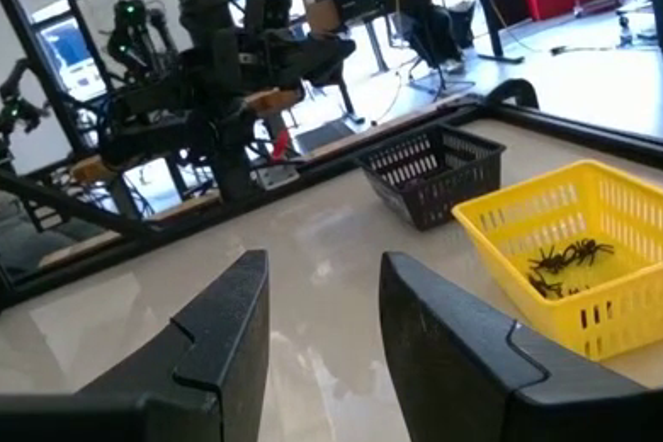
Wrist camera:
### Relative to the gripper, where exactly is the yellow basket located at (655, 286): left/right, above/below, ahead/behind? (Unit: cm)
right 19 centimetres, down 9 centimetres and forward 16 centimetres

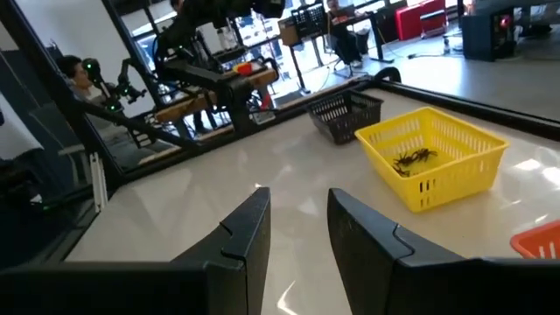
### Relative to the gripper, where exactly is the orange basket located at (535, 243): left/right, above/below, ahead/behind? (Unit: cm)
right 16 centimetres, down 6 centimetres and forward 6 centimetres

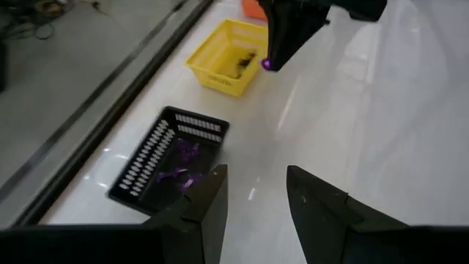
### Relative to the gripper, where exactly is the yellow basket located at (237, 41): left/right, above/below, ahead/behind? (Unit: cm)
left 1 centimetre, up 7 centimetres and forward 44 centimetres

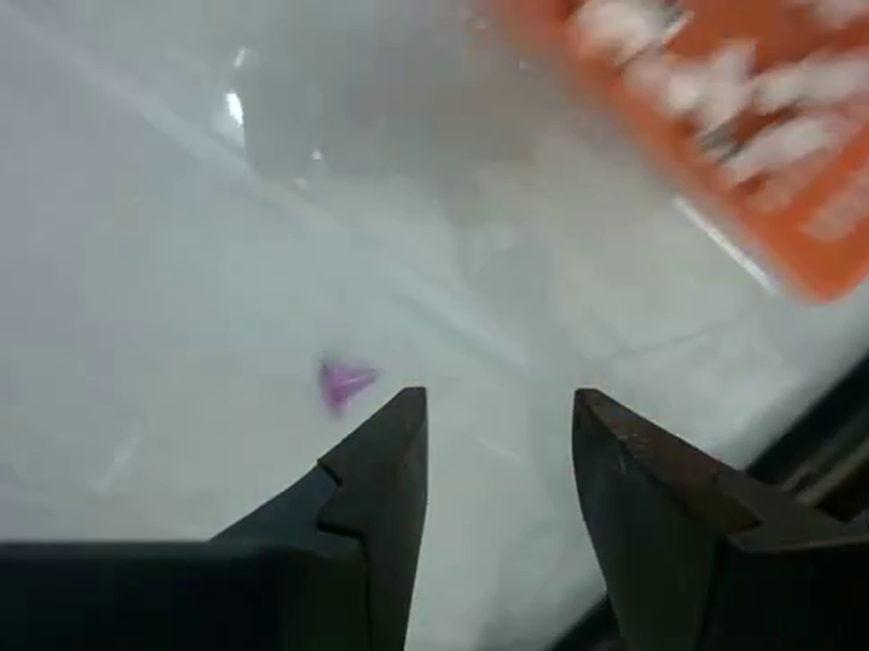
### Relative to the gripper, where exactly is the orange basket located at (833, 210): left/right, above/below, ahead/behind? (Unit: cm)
right 11 centimetres, up 2 centimetres and forward 9 centimetres

